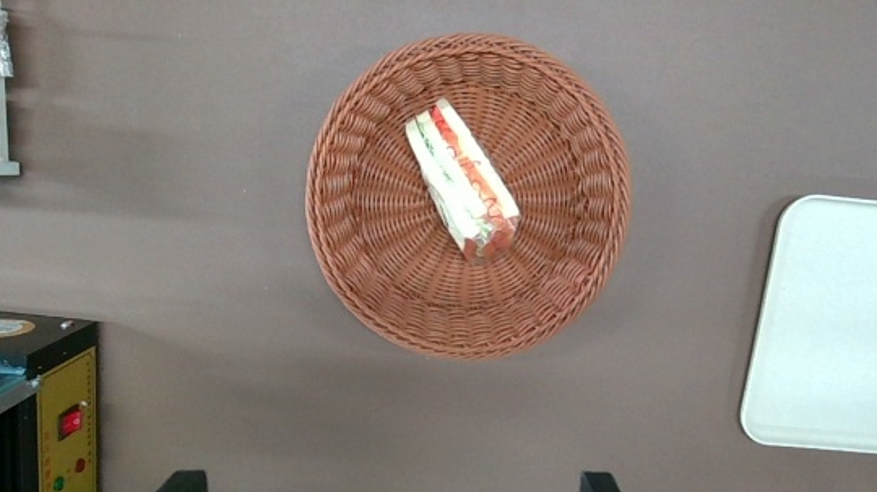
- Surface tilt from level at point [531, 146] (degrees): 2
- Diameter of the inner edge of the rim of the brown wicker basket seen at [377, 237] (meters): 0.274
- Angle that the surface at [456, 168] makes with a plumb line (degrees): 48
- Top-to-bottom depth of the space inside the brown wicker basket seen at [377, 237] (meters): 0.048
